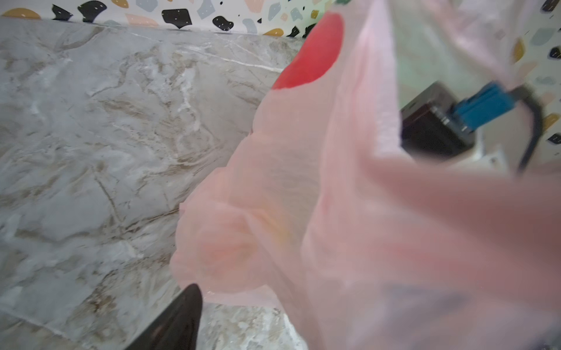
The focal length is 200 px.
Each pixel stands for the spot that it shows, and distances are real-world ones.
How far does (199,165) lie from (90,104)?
18.9 centimetres

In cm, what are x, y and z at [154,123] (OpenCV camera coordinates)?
(-20.1, -9.3, 32.4)

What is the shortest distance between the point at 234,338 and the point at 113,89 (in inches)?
15.80

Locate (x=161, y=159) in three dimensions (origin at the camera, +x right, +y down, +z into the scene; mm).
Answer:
(-179, -37, 305)

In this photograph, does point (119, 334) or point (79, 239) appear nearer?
point (119, 334)

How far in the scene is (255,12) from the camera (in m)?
0.48

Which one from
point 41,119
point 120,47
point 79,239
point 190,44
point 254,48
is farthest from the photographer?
point 254,48

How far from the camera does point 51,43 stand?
1.088 feet

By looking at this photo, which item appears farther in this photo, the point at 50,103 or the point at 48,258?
the point at 50,103

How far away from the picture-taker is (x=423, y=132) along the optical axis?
9.3 centimetres

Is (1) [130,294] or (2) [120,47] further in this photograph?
(2) [120,47]

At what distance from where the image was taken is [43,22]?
1.125 ft

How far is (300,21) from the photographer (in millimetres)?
531

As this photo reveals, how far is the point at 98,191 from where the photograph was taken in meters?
0.27

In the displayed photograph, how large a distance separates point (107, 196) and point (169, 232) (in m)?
0.09

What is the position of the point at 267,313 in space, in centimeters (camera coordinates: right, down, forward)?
(-1.3, 16.0, 26.3)

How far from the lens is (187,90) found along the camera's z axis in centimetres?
36.7

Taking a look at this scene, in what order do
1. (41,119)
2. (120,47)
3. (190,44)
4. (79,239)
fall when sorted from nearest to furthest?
(79,239)
(41,119)
(120,47)
(190,44)

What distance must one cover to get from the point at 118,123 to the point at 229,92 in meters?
0.19

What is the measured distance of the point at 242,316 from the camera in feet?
0.83

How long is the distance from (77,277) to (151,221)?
9.0 cm

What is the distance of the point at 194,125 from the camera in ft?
1.12

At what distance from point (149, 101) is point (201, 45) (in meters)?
0.18
